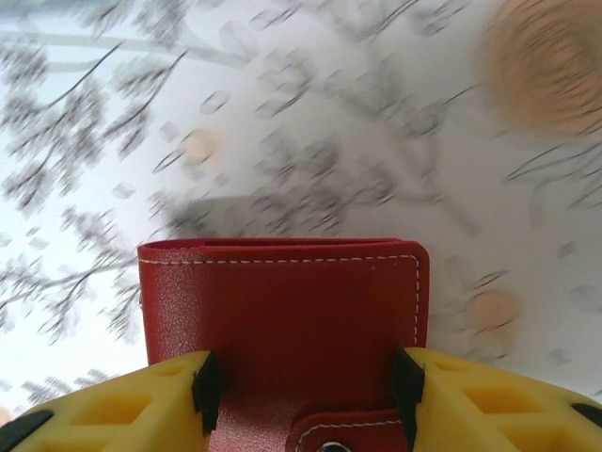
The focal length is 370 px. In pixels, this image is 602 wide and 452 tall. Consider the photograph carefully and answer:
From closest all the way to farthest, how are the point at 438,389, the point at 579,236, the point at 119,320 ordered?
1. the point at 438,389
2. the point at 579,236
3. the point at 119,320

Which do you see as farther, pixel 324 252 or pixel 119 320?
pixel 119 320

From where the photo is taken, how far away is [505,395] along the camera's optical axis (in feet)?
0.230

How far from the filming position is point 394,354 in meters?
0.093

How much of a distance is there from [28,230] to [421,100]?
0.129 m

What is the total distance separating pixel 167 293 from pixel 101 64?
0.070 meters

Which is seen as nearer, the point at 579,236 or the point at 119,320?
the point at 579,236

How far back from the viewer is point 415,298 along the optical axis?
9.2 cm

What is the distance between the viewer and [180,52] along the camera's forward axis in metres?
0.102

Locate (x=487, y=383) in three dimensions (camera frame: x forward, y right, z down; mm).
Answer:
(71, 36, 31)

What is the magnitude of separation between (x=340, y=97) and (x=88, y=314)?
107mm

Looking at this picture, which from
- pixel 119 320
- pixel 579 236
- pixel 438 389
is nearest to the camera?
pixel 438 389

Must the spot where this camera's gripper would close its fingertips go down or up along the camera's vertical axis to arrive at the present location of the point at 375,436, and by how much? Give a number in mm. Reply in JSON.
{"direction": "down", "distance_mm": 18}

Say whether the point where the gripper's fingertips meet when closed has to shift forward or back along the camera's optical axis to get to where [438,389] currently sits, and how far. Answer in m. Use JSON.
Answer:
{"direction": "back", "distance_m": 0.025}

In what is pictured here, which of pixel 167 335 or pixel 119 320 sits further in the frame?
pixel 119 320

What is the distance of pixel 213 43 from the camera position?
0.328ft

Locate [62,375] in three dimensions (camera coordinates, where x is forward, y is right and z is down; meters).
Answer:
(0.129, -0.085, 0.053)

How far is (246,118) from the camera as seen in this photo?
102 millimetres

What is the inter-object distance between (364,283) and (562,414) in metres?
0.045

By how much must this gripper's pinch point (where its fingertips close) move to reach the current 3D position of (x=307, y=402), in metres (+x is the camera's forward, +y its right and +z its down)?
(0.002, 0.000, 0.010)

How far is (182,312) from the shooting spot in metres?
0.094

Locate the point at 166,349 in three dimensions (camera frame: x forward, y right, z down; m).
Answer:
(0.097, -0.036, 0.033)

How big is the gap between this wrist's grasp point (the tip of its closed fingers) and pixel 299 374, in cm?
0.3

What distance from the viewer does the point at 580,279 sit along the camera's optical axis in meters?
0.094

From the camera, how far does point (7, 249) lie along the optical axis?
0.124 metres

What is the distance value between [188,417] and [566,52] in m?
0.117
